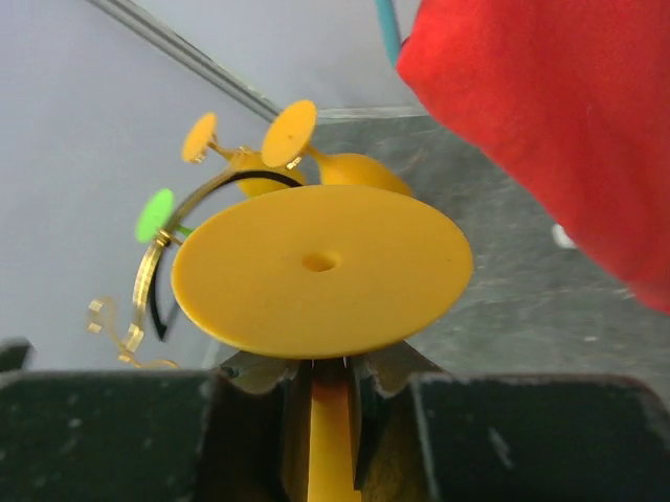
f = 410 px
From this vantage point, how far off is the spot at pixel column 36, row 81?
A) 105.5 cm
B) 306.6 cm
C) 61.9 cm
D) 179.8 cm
C
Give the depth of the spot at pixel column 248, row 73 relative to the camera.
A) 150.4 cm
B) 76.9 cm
B
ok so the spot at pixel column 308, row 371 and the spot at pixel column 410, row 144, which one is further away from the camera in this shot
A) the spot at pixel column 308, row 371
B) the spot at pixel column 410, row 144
B
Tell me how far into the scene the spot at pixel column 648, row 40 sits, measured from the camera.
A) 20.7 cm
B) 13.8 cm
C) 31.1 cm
B
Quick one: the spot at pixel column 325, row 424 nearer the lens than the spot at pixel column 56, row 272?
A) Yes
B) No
A
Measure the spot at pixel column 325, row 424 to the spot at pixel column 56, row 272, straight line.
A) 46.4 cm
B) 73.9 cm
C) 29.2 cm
B
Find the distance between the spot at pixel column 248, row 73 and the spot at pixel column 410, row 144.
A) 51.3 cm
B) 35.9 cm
B
